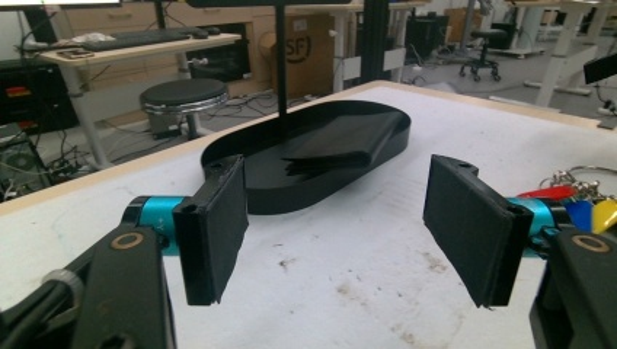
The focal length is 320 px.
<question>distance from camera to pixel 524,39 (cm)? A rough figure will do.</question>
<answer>about 415 centimeters</answer>
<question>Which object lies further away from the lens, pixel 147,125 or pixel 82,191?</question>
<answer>pixel 147,125</answer>
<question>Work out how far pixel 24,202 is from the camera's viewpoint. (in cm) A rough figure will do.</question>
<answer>about 33 centimeters</answer>
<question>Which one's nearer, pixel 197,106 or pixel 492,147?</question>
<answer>pixel 492,147</answer>
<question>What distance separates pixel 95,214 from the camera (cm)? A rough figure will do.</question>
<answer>about 31 centimeters</answer>
